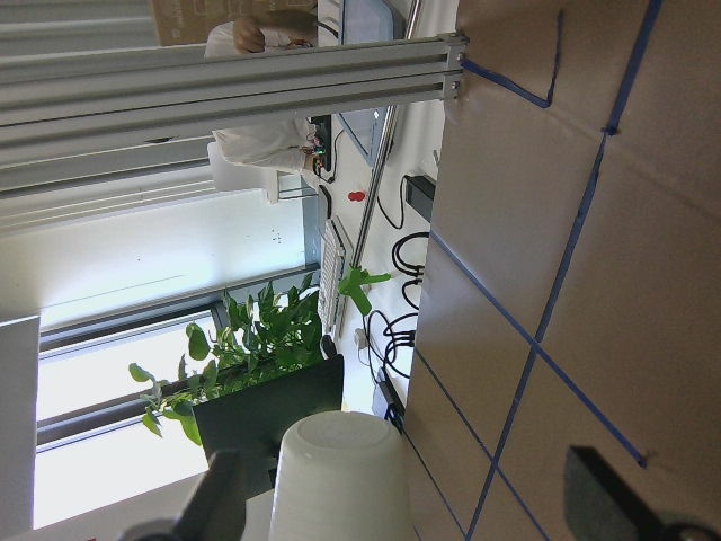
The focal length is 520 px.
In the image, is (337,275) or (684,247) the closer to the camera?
(684,247)

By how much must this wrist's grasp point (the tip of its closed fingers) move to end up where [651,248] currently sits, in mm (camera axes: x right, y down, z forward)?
(216, -75, 252)

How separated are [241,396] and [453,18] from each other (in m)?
0.762

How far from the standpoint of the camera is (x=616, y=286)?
454 millimetres

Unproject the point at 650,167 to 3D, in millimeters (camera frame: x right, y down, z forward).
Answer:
(218, -78, 396)

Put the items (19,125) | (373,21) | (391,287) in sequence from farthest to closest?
(391,287)
(373,21)
(19,125)

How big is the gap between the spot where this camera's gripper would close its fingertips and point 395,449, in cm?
7.8

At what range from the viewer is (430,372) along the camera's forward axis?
0.855m

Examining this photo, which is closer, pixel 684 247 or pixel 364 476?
pixel 364 476

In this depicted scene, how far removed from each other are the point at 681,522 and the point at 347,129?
85.7 cm

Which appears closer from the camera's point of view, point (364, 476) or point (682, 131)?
point (364, 476)

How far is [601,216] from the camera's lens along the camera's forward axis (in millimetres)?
451

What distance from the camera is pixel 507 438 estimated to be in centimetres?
68.3

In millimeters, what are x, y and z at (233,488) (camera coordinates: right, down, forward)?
(-33, 55, 132)

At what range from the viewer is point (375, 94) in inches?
21.64

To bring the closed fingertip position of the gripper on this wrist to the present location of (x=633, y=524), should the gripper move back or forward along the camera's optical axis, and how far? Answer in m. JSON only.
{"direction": "back", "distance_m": 0.050}

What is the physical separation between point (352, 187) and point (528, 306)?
0.703 meters

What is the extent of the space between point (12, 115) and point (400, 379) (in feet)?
2.965

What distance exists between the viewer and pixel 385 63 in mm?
537

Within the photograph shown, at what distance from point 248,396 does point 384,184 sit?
500mm

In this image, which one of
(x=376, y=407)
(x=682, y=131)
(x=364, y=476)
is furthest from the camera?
(x=376, y=407)

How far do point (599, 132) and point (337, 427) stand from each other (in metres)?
0.337

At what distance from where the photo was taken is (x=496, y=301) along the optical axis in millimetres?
633

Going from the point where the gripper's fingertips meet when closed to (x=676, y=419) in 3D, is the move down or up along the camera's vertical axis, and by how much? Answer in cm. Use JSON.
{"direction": "down", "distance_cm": 6.5}

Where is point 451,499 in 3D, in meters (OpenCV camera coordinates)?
(0.153, 0.397, 0.908)

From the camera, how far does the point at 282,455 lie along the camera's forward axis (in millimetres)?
239

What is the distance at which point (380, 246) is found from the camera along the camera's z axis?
3.686 feet
